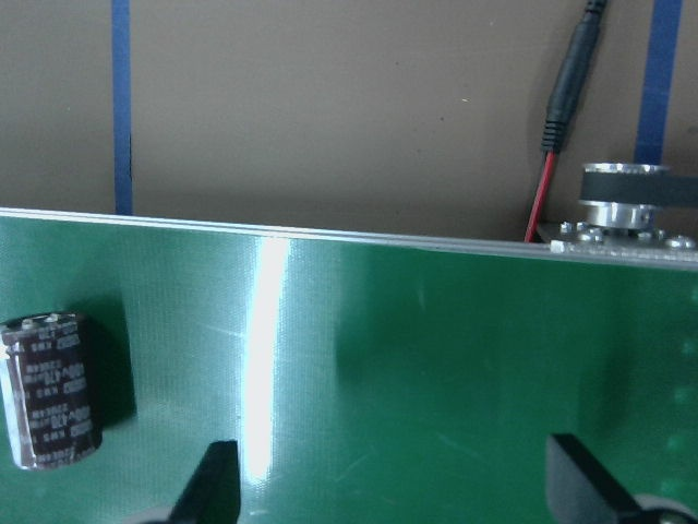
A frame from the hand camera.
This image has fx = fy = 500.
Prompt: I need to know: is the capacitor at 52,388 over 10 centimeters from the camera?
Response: yes

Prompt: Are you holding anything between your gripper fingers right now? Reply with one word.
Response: No

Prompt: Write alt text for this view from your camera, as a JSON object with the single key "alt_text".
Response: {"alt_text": "A dark cylindrical component with pale printed text lies on a glossy green surface, with gripper fingers at the bottom edge and a belt on a metal pulley at the upper right."}

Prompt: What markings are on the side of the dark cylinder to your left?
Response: Rows of pale printed text

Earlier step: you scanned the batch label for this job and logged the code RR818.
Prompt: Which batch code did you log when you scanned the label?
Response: The batch code I logged was RR818.

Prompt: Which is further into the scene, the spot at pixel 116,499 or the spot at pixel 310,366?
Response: The more distant is the spot at pixel 116,499.

